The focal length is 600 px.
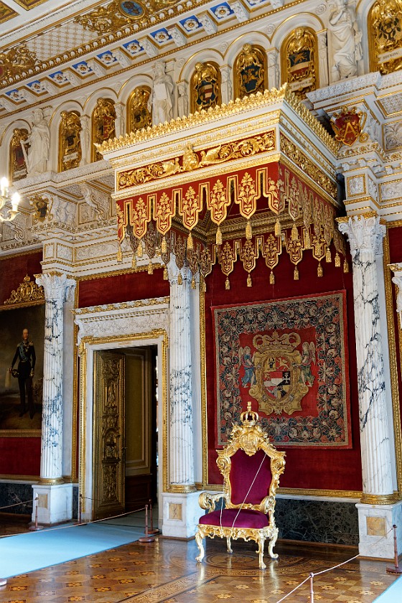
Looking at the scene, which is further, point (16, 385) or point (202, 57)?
point (16, 385)

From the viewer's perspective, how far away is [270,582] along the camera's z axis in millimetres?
5375

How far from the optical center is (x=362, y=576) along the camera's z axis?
5465mm

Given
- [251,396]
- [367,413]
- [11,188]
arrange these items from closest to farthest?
1. [367,413]
2. [251,396]
3. [11,188]

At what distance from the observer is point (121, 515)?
8.35 m

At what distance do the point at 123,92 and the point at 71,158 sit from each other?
1.21 m

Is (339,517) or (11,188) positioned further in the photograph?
(11,188)

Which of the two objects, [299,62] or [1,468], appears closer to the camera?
[299,62]

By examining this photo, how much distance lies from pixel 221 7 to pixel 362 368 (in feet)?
15.2

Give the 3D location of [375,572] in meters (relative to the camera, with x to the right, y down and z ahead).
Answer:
(1.61, 2.51, 5.60)

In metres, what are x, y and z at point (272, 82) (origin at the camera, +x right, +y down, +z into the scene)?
(0.87, -2.67, 7.37)

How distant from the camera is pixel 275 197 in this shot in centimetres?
518

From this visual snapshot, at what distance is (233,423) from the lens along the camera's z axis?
7.23 m

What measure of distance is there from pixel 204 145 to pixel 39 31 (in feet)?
11.4

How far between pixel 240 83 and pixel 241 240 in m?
1.98

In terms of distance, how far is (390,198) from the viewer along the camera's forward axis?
271 inches

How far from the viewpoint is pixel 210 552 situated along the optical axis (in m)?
6.60

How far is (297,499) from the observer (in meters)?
7.01

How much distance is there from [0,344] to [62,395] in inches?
65.1

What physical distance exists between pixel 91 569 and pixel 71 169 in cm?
534

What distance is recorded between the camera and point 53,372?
8.95m

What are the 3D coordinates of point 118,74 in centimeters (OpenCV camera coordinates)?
(-117, -322, 858)

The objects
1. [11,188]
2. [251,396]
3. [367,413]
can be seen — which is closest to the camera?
[367,413]
